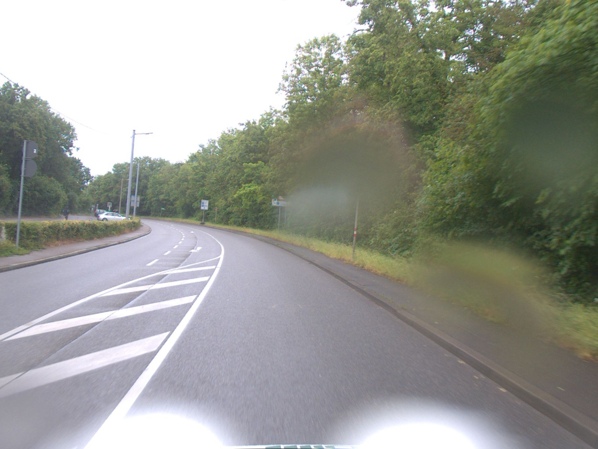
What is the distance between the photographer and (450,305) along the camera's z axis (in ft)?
35.1

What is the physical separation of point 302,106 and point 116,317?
39354mm

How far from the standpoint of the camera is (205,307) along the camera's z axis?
34.8ft

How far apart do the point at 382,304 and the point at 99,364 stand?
20.5ft

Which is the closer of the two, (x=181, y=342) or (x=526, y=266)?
(x=181, y=342)

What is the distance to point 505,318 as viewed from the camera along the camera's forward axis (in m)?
9.12

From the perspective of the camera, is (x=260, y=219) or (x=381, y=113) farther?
(x=260, y=219)

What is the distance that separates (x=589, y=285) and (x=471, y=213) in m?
5.60

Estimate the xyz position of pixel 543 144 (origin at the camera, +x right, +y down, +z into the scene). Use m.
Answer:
(4.47, -1.39, 11.17)

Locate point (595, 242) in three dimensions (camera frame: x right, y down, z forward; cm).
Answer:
(505, 29, 1044)

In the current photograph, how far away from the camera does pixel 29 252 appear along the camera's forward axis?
20.3 metres

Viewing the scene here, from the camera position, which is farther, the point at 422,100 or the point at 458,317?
the point at 422,100

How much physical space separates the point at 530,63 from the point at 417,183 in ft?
61.0

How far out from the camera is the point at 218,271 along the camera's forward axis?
1809 cm

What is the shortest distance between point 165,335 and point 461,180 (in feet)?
26.7

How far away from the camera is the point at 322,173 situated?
36442 millimetres

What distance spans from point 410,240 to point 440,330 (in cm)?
1440

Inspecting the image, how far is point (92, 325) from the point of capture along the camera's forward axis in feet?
28.1

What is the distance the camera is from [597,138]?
905 centimetres

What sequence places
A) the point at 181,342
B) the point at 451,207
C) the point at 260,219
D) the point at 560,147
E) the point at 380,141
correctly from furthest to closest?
the point at 260,219 > the point at 380,141 > the point at 451,207 > the point at 560,147 > the point at 181,342

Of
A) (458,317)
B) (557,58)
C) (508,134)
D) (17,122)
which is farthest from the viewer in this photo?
(17,122)

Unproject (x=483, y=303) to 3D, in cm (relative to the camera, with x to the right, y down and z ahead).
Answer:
(302, 123, 997)

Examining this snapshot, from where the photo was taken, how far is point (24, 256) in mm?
19185
